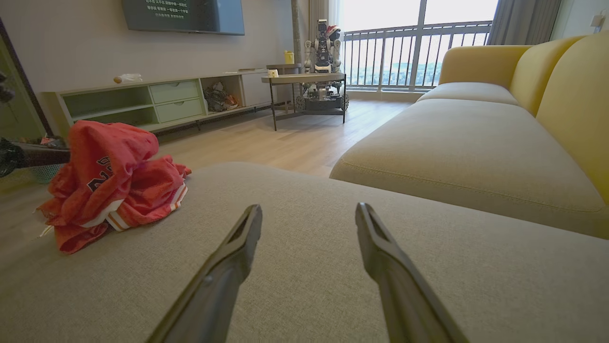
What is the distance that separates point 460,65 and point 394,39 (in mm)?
1371

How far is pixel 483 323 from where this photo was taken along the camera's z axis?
0.169 meters

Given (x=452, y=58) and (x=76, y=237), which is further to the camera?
(x=452, y=58)

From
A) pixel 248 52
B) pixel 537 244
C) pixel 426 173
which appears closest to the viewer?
pixel 537 244

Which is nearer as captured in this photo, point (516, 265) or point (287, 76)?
point (516, 265)

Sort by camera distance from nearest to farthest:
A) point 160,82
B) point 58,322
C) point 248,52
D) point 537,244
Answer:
point 58,322 < point 537,244 < point 160,82 < point 248,52

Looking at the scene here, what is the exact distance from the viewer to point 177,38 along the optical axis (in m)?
2.137

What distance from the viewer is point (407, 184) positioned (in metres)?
0.537

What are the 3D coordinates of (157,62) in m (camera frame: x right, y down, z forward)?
(-1.290, -0.953, 2.047)

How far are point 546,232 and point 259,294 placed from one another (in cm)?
33.7

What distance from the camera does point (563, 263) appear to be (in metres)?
0.220

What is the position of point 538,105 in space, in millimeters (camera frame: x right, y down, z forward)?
(1131, -310, 1094)

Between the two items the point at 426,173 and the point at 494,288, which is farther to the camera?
the point at 426,173

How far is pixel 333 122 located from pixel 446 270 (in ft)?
7.406

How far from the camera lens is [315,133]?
2.096 meters

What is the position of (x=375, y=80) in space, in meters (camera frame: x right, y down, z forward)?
(1.055, -1.322, 3.482)

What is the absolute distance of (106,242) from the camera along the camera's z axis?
0.945 ft

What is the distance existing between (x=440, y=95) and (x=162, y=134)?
243.9 cm

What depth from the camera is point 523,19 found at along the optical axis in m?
2.258

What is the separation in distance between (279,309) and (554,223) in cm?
51.6

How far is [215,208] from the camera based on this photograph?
341mm

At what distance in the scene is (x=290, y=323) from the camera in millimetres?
180

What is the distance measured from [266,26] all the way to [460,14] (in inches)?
91.01
